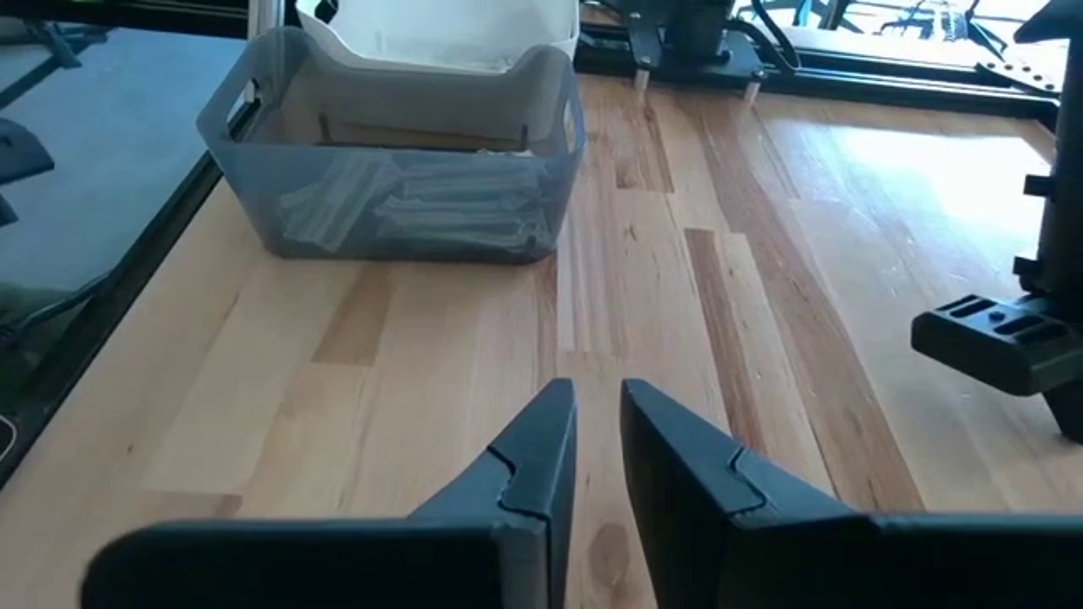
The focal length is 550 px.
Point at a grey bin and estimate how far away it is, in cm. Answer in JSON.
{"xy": [390, 166], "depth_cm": 28.1}
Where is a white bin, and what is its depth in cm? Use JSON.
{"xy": [467, 36], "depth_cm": 47.6}
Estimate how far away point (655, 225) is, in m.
0.375
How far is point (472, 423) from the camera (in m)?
0.261
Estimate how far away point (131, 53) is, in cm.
221.1
